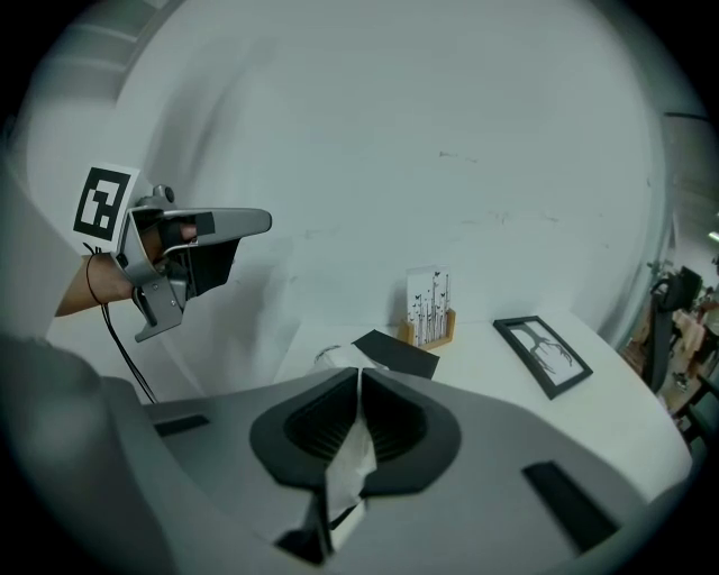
- From the box at pixel (396,353), how far is the spot at pixel (506,366)?
- About 20.5 centimetres.
- How far does the box at pixel (396,353) lie from the point of view of this shot?
- About 21.7 centimetres.
- Looking at this photo, what's the depth of the spot at pixel (506,366)?
- About 21.9 centimetres.
- Tell me if the spot at pixel (411,237) is beyond 50 centimetres from the camera.
- No.
